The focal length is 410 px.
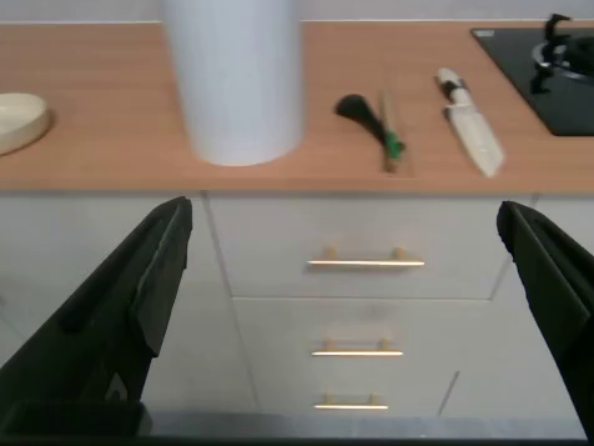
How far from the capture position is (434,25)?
72.7cm

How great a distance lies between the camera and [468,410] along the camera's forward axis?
77.3 cm

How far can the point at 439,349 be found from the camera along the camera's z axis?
622 mm

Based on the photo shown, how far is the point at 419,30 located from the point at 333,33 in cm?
15.3

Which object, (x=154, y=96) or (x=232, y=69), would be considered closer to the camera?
(x=232, y=69)

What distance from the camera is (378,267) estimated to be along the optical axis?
1.656ft

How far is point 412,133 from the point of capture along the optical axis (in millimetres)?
455

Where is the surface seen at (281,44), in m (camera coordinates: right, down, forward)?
(-0.014, -0.160, 0.365)

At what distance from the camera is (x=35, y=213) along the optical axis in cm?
47.1

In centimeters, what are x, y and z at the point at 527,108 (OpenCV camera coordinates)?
(28.9, -14.4, 49.6)

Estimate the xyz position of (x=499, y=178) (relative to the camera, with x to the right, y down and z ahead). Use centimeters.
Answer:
(20.1, -4.5, 39.4)

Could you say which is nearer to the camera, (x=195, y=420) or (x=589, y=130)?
(x=589, y=130)

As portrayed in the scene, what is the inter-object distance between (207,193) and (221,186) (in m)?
0.032

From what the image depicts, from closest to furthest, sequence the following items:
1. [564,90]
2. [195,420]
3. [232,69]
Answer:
[232,69], [564,90], [195,420]

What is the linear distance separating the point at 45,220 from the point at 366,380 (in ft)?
1.776

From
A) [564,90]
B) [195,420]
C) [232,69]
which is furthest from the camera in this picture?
[195,420]

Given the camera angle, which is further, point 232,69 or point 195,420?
point 195,420

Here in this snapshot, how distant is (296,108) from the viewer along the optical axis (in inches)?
16.57

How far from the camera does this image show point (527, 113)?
48.5 cm

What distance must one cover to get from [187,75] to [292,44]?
3.94 inches

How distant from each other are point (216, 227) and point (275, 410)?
0.505 metres

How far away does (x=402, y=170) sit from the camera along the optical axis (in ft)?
1.331

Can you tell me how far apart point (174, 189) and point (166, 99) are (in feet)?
0.596
